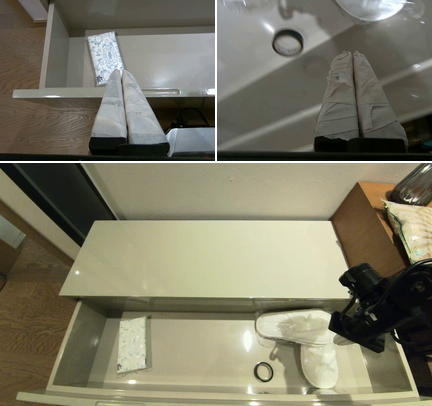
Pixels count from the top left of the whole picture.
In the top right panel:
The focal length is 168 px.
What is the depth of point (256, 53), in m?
0.346
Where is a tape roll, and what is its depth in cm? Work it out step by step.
Pixel: (287, 43)
Opposite edges: (272, 43), (302, 43)
Apparent size = 302 - 272 = 30 px
True size ~ 6.0 cm
Distance from the camera = focal length * true size / apparent size = 168 * 6.0 / 30 = 33.6 cm
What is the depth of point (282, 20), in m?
0.295
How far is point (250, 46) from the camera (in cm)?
32.9
